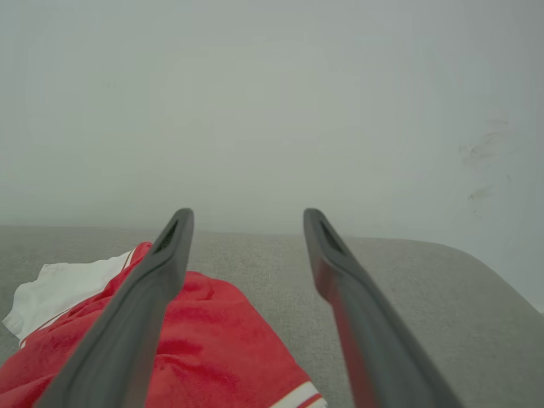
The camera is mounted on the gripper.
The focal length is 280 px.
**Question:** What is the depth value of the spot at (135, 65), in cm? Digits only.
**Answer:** 53.0

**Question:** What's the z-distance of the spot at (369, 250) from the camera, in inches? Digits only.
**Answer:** 17.3

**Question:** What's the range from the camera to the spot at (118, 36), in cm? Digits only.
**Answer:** 51.0

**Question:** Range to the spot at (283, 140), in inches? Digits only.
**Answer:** 22.8

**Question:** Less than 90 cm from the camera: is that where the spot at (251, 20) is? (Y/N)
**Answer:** Y

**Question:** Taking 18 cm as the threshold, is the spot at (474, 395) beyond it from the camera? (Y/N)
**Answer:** Y

